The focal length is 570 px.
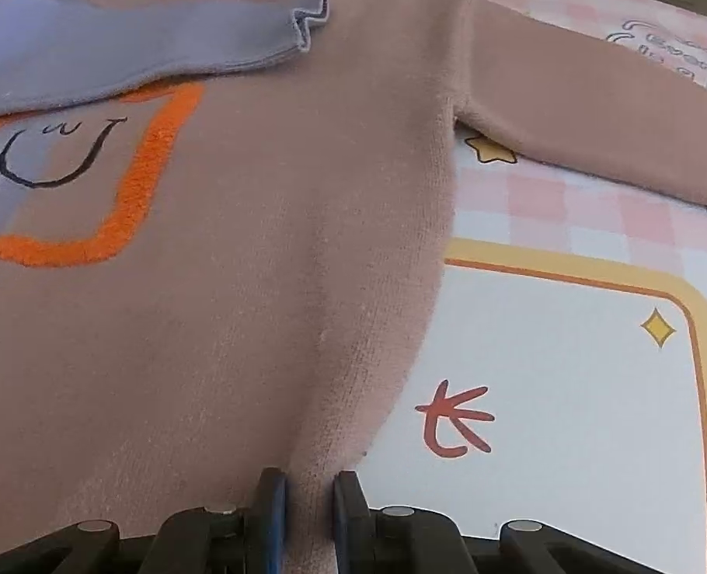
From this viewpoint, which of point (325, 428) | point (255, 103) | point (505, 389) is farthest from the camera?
point (255, 103)

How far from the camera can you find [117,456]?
0.148 metres

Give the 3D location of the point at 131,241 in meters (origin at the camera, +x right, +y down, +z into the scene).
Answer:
(-0.086, -0.019, 0.215)

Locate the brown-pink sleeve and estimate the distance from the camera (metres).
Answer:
[673,157], 0.251 metres

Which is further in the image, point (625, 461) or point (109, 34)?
point (109, 34)

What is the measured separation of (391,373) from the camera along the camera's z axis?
179 millimetres

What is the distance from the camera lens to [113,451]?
149 mm

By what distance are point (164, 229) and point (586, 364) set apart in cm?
16.4

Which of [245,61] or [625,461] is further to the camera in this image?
[245,61]

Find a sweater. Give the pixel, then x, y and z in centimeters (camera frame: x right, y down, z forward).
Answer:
[246,234], at (-4.0, -2.0, 21.5)

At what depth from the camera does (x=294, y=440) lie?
6.03 inches

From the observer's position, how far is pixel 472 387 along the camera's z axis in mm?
185

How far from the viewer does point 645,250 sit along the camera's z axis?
0.725ft

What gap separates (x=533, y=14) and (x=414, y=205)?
0.221 meters

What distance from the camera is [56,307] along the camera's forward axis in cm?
18.9

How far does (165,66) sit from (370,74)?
107 millimetres

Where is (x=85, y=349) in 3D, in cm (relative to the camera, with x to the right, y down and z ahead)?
(-8.6, 1.9, 17.2)

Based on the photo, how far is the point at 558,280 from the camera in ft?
0.693

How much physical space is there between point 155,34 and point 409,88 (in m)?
0.155
